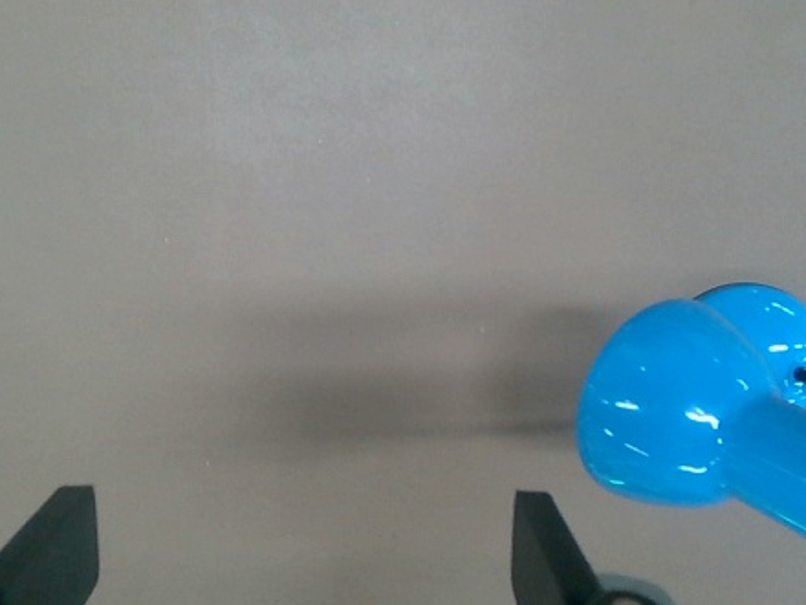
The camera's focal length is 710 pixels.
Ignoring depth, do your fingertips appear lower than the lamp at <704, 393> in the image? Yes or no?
yes

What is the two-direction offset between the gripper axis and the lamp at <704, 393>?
right 7.2 in, then down 1.3 in

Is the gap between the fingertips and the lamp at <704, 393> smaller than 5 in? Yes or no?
no

